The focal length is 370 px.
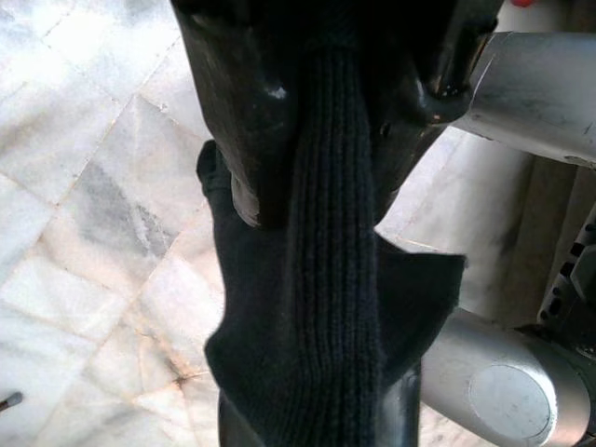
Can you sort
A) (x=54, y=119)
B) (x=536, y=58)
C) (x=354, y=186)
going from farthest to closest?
(x=54, y=119), (x=536, y=58), (x=354, y=186)

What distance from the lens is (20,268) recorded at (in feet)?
2.723

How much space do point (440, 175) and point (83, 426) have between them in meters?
1.123

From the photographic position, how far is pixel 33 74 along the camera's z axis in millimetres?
728

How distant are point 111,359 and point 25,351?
0.620 ft

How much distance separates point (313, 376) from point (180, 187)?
0.845m

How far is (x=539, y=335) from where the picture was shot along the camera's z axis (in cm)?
33.5

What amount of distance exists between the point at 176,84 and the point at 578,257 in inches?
29.73

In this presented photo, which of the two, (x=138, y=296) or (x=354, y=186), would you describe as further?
(x=138, y=296)

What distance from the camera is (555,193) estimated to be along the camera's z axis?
2.805ft

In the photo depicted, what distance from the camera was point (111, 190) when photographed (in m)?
0.815

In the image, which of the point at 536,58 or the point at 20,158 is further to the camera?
the point at 20,158

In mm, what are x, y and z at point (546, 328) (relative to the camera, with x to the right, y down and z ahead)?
(222, 89, 337)

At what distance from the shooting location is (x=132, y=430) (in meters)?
1.015

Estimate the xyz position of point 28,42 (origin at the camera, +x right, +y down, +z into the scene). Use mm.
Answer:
(-514, -355, 714)

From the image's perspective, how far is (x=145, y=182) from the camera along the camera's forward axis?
827 mm

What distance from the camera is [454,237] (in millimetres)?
987

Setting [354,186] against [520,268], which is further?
[520,268]

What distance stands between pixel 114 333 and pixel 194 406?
0.302 m

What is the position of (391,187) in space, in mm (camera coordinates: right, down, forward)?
(18, -8, 74)

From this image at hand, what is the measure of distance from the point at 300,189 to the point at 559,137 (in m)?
0.295

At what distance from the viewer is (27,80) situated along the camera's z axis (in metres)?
0.729

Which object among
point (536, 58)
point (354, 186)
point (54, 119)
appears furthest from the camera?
point (54, 119)
